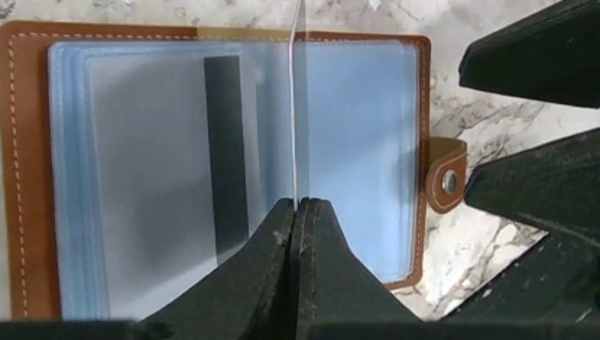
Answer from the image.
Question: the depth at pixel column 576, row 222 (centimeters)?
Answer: 16.0 cm.

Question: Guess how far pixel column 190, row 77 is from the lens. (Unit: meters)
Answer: 0.191 m.

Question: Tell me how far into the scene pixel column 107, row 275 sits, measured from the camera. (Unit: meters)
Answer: 0.185 m.

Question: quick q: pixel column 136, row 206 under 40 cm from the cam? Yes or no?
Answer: Yes.

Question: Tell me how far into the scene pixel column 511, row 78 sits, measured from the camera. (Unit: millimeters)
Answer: 196 mm.

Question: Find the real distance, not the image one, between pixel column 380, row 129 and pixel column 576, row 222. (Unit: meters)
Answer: 0.091 m.

